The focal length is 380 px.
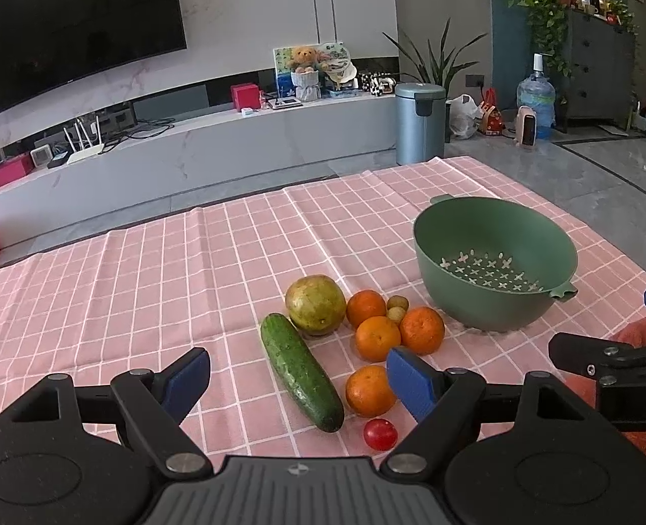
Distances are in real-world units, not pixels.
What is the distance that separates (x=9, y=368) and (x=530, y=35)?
10.419 feet

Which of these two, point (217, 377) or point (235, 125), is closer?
point (217, 377)

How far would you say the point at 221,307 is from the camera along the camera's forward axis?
44.9 centimetres

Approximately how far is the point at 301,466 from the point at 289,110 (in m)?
1.830

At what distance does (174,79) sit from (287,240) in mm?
1597

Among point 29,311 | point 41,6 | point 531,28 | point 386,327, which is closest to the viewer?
point 386,327

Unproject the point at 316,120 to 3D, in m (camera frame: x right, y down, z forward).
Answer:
(-0.027, -0.707, 1.783)

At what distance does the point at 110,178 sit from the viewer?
158.6cm

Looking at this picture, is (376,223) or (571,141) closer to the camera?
(376,223)

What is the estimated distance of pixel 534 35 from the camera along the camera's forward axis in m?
2.077

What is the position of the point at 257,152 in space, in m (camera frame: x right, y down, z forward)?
(-0.317, -0.543, 1.783)

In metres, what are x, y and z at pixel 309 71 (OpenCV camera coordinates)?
(-0.056, -0.982, 1.765)

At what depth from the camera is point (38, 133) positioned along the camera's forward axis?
152.7cm

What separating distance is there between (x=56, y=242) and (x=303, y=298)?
5.608 ft

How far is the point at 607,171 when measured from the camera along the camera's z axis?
1.717 meters

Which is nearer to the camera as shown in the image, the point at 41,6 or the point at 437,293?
the point at 437,293

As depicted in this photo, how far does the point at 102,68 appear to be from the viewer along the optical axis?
141.8 cm

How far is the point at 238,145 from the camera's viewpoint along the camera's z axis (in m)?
1.733

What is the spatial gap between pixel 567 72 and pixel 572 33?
1.030 feet

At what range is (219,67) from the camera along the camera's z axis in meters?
1.719

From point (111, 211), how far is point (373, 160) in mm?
1369

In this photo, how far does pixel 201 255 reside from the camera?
1.797 ft

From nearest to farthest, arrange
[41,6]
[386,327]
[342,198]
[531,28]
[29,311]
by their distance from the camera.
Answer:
1. [386,327]
2. [29,311]
3. [342,198]
4. [41,6]
5. [531,28]
